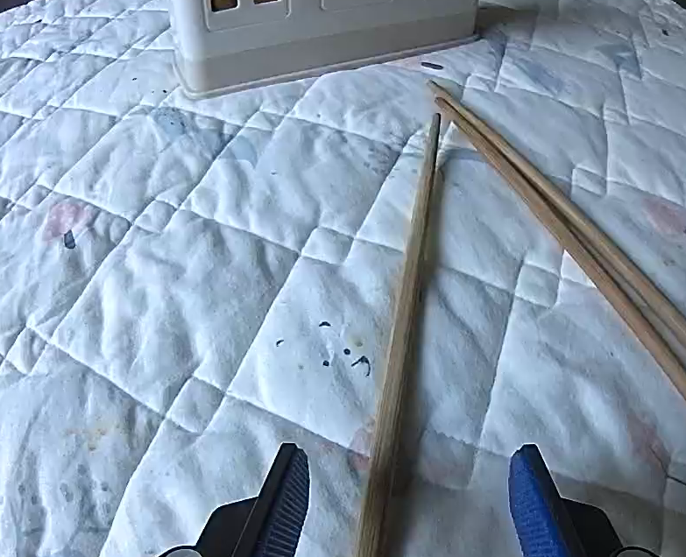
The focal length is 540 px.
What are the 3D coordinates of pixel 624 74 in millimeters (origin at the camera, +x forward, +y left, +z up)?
(311, -184, 142)

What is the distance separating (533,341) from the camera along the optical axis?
0.172 m

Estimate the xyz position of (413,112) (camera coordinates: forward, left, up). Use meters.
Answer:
(0.264, -0.034, 0.084)

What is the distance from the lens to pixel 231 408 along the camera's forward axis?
0.522ft

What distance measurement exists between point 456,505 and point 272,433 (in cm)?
5.7

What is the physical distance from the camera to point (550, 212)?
0.209 metres

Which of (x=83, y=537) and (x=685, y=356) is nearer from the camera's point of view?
(x=83, y=537)

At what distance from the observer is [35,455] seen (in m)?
0.148

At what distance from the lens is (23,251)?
209mm

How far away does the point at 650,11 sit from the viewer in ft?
1.359

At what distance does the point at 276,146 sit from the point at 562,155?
0.135 metres

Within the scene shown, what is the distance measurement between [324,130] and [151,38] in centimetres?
19.5

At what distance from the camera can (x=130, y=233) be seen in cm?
21.2

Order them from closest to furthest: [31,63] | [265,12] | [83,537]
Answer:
[83,537] → [265,12] → [31,63]

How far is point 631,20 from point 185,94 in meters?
0.376

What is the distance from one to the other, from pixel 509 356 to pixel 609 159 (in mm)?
137

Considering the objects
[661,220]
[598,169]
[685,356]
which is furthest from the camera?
[598,169]

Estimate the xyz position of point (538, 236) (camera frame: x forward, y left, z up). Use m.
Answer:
(0.203, -0.076, 0.017)

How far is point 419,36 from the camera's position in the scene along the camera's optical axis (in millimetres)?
307

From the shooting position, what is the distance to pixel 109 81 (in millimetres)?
309

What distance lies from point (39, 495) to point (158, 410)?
1.94 inches

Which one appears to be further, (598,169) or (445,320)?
(598,169)

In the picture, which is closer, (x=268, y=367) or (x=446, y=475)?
(x=446, y=475)
